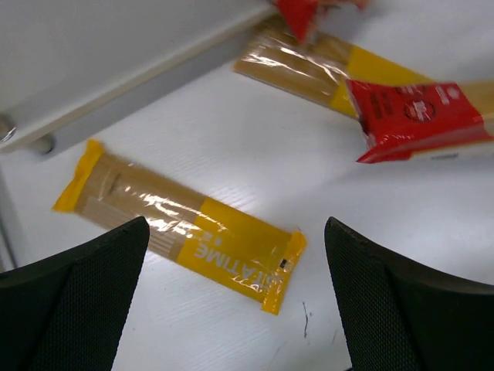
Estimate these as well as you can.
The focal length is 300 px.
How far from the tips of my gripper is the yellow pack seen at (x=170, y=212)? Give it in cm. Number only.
20
